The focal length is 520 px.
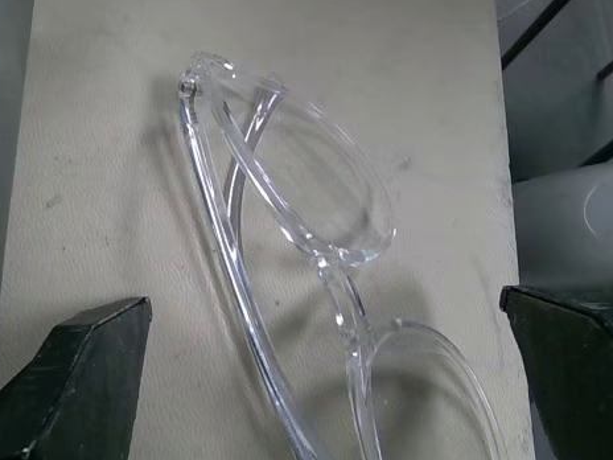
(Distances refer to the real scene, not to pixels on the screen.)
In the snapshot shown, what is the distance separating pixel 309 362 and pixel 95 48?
9.7cm

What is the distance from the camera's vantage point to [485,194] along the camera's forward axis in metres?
0.143

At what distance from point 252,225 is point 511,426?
0.247ft

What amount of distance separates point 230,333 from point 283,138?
0.053m

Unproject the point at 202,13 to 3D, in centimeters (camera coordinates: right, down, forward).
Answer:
(-2.9, -6.1, 14.6)

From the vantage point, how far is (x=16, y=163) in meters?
0.117

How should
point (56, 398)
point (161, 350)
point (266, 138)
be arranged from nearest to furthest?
point (56, 398) → point (161, 350) → point (266, 138)

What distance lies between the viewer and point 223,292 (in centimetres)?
11.8

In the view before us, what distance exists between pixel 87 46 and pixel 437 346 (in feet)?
0.382

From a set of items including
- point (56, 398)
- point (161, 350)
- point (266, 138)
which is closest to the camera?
point (56, 398)

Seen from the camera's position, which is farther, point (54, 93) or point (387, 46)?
point (387, 46)

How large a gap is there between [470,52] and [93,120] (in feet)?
0.372

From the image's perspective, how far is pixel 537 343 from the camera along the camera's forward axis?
3.70 inches

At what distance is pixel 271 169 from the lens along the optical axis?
5.21 inches

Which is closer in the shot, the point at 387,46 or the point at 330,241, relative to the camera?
the point at 330,241

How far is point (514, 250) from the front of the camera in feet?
0.450

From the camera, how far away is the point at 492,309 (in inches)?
5.04

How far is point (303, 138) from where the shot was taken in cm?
13.8

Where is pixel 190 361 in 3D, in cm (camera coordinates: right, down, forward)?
(-2.5, 2.9, 11.0)

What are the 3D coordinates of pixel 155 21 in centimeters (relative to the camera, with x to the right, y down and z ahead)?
(-4.1, -5.7, 14.1)

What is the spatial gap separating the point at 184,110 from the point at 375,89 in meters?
0.055

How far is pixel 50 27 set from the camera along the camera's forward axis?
132 mm

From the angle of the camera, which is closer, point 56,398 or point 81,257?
point 56,398
